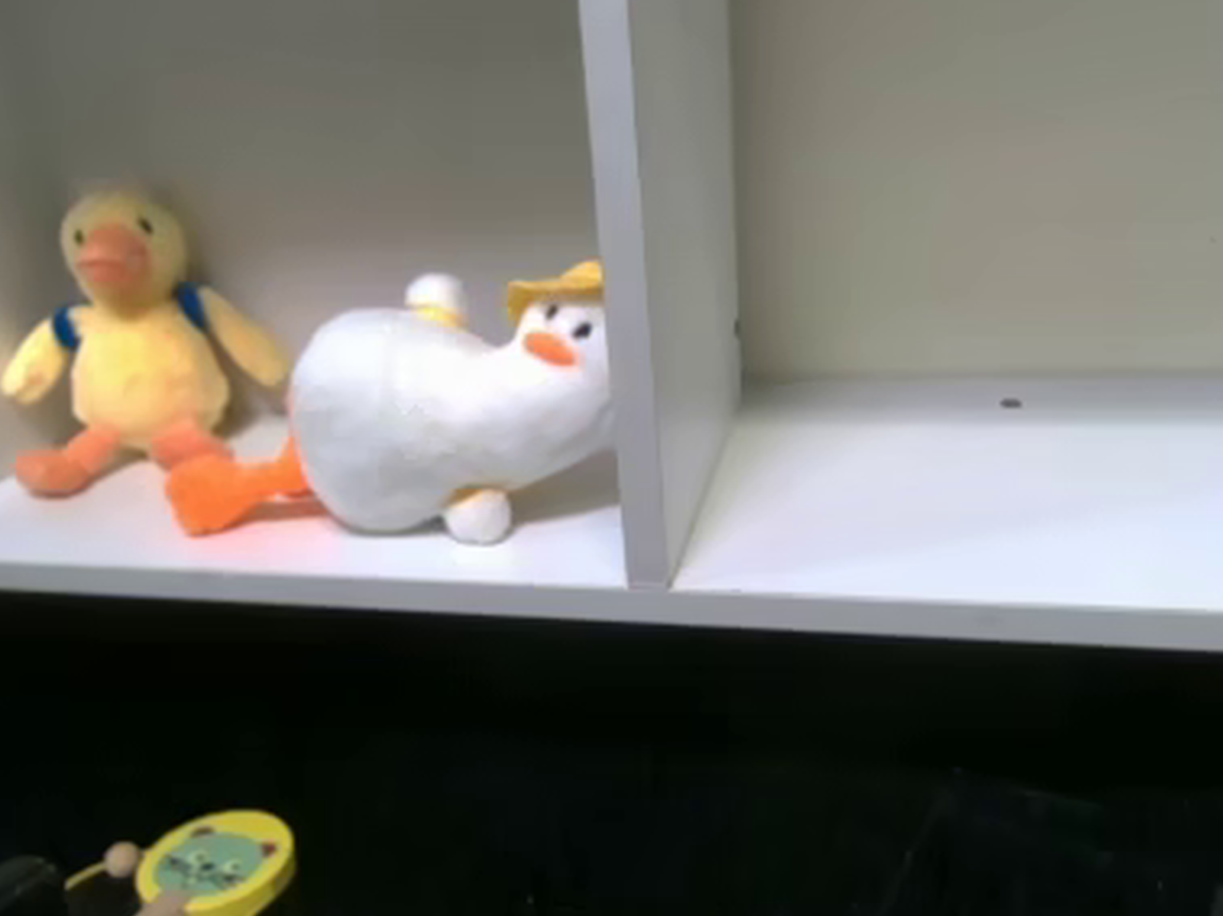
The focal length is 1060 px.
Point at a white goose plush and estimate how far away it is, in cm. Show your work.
Location: (444, 419)
Edge pixels: (382, 313), (394, 530)
Apparent span = sqrt((394 - 382)**2 + (530 - 313)**2) = 217 px
True span ~ 7.3 cm
Distance = focal length * true span / apparent span = 1060 * 7.3 / 217 = 35.7 cm
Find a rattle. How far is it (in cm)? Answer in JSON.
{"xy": [208, 875], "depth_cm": 33.7}
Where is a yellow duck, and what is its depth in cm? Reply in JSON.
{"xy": [150, 380], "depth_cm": 44.8}
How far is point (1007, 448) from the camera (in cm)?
38.9
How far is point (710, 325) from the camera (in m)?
0.39
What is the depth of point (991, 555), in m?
0.32
